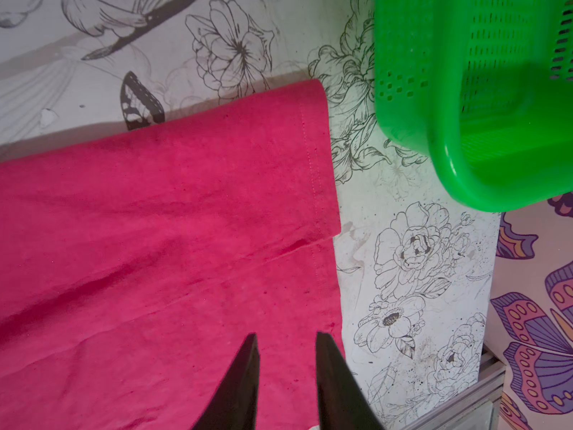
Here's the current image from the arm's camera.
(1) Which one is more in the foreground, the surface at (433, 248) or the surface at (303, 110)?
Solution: surface at (303, 110)
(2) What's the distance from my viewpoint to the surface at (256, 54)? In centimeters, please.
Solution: 16.6
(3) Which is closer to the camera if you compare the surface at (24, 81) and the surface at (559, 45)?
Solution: surface at (24, 81)
